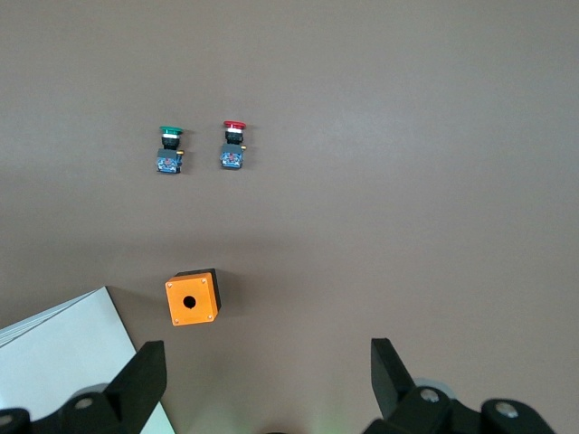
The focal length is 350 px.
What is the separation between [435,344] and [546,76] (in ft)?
1.690

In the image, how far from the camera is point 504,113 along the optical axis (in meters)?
0.603

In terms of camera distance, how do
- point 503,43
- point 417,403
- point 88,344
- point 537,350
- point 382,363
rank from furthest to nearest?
point 537,350, point 503,43, point 88,344, point 382,363, point 417,403

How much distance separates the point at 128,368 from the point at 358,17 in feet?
2.068

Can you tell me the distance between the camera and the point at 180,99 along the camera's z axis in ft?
2.001

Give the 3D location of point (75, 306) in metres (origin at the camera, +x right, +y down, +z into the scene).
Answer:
(-0.343, 0.139, 0.551)

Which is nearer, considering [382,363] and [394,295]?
[382,363]

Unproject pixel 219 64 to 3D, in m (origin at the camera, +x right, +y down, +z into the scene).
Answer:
(-0.125, -0.265, 0.601)

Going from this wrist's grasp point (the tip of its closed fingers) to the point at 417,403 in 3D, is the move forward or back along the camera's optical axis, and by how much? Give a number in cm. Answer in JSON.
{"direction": "back", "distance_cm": 6.3}

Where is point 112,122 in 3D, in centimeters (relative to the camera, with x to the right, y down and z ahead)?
(-31.7, -17.0, 61.6)

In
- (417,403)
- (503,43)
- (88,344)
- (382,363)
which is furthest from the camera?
(503,43)

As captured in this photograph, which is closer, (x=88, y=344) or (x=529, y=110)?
(x=88, y=344)

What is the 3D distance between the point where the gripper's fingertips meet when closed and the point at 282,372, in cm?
56.2

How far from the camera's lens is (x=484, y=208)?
62.5cm

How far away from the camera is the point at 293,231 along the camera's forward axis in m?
0.637

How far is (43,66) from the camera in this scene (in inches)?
23.82

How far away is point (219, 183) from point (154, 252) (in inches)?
6.99

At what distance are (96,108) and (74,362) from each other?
419 mm

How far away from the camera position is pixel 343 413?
68.2 centimetres

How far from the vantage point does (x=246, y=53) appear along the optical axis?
59.8 centimetres

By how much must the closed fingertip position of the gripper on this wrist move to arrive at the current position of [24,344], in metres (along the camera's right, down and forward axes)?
(-0.325, 0.100, 0.273)

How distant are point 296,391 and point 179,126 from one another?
1.784 ft

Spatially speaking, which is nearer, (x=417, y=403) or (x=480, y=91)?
(x=417, y=403)

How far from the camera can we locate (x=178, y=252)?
645 mm

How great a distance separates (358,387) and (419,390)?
2.081 feet

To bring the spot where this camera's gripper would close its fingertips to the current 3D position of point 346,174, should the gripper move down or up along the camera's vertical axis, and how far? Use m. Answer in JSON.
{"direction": "up", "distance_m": 0.137}

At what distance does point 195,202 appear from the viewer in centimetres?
63.3
